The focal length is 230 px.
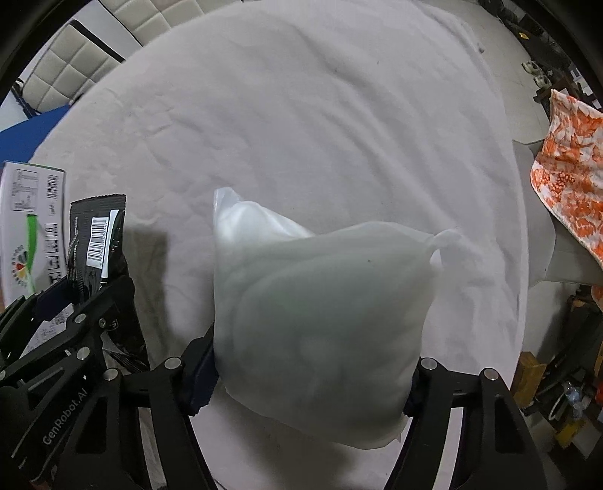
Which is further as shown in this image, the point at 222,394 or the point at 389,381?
the point at 222,394

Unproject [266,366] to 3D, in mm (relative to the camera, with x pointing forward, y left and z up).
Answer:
(86, 13, -45)

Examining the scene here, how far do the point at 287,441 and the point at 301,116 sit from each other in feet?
0.834

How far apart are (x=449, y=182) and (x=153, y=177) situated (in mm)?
218

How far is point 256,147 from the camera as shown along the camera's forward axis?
14.1 centimetres

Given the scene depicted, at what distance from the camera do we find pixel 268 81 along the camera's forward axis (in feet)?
0.439

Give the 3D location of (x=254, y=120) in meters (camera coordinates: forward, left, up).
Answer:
(0.139, 0.030, 0.092)

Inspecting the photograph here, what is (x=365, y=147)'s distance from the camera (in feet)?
0.429

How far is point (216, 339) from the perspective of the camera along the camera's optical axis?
0.310 ft

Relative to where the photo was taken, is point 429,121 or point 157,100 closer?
point 429,121

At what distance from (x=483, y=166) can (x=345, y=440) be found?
191mm

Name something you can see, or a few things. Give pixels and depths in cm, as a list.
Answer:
- white bag (320,320): 8.3 cm

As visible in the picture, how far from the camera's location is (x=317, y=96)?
5.18 inches

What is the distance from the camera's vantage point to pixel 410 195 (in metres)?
0.130

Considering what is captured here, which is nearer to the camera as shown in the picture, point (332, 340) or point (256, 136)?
point (332, 340)

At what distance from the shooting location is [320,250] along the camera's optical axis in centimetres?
9.7

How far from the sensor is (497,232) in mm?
122

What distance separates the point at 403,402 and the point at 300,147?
14.7 centimetres
